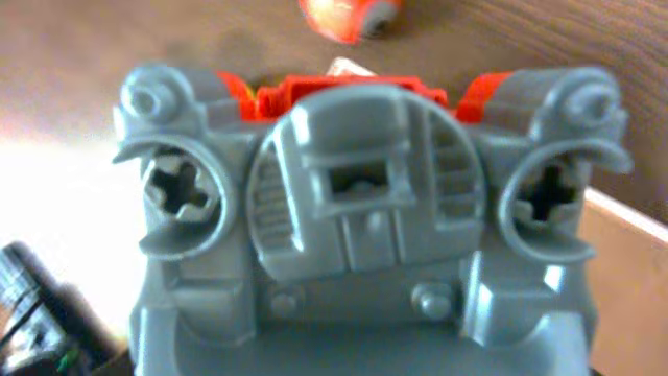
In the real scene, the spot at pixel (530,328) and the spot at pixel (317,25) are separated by 8.1 in, point to point.
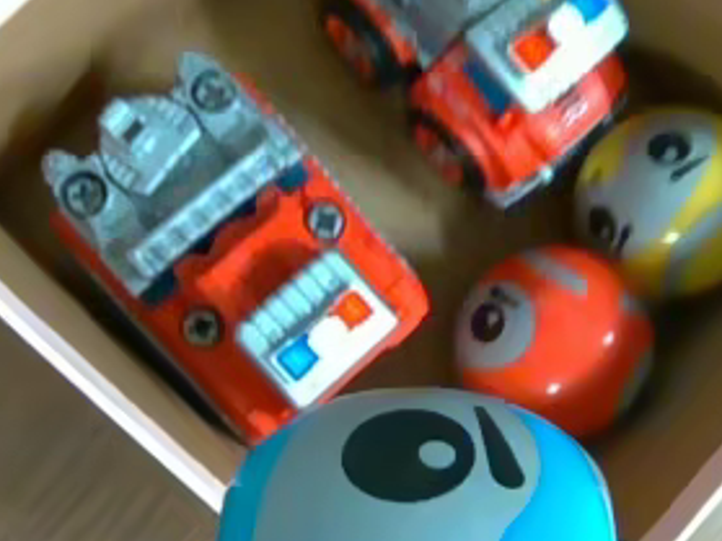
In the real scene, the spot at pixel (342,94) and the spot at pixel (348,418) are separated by 8.0 in, point to point.
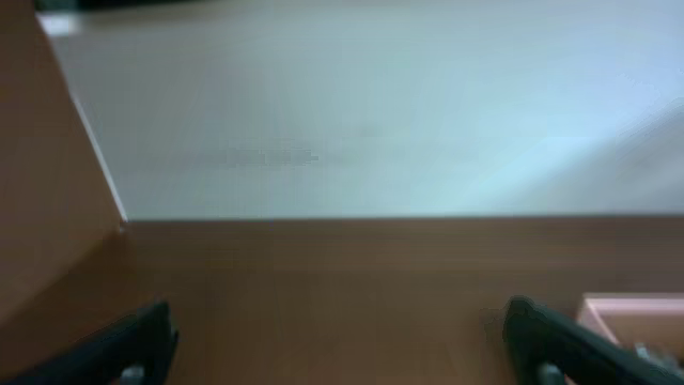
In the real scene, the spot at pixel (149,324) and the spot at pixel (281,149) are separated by 21.7 in, point to point.
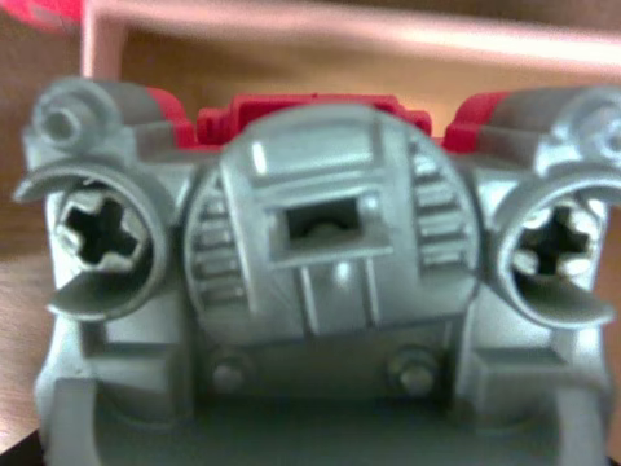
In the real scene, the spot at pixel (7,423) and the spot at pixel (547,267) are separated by 10.2 in, point to point.
